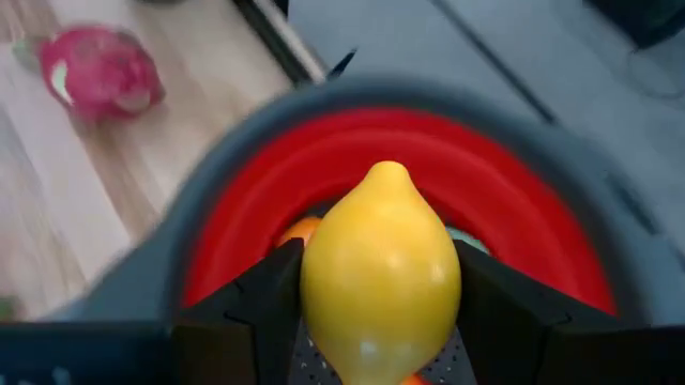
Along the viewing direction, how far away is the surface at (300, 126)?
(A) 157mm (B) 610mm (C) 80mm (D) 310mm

A

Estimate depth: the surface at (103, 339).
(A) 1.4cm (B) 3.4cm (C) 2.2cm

B

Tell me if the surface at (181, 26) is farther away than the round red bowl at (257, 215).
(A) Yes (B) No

A

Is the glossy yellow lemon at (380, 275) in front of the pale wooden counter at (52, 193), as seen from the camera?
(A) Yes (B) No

A

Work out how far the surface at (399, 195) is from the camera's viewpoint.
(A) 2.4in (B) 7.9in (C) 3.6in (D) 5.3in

C

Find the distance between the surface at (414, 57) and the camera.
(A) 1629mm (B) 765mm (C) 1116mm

A

